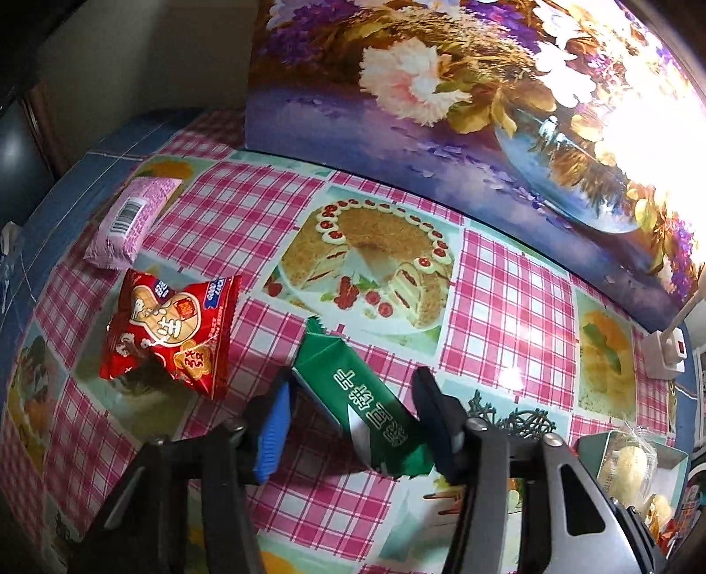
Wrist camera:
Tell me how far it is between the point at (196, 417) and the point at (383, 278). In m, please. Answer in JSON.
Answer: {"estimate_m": 0.146}
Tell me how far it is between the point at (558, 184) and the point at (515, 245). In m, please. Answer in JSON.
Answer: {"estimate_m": 0.071}
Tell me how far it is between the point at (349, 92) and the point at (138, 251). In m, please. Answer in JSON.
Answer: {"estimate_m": 0.218}
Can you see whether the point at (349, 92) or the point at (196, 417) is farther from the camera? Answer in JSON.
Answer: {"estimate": "point at (349, 92)"}
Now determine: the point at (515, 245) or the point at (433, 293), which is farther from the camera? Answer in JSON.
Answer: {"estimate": "point at (515, 245)"}
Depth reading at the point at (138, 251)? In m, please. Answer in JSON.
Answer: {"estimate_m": 0.172}
